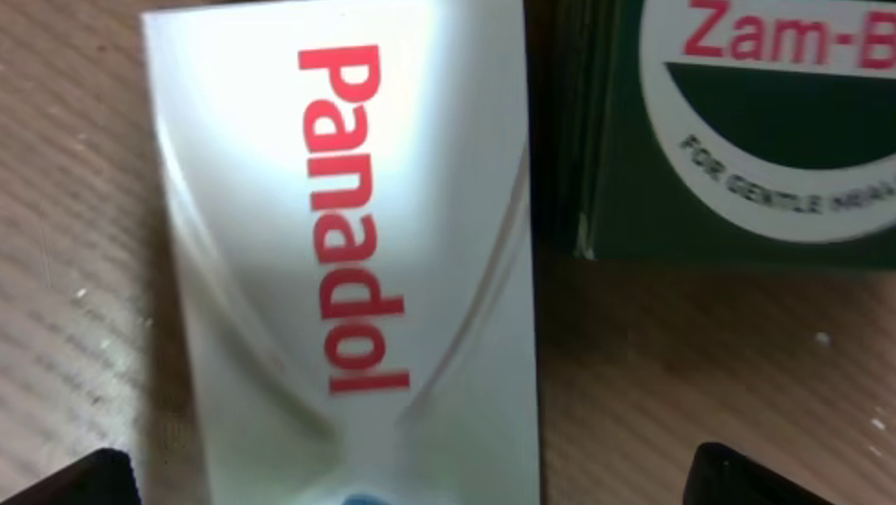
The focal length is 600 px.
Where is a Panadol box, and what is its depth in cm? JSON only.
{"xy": [342, 101], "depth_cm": 8.1}
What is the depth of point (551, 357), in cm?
11.4
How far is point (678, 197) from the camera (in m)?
0.09
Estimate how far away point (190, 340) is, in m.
0.08
